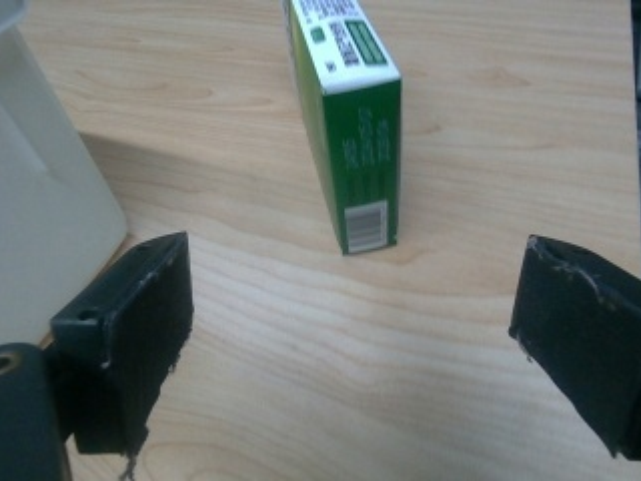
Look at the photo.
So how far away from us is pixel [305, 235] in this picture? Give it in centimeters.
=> ~22.5 centimeters
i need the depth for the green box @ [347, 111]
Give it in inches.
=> ~5.9 inches
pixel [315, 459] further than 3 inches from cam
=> yes
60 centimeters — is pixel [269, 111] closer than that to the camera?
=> yes
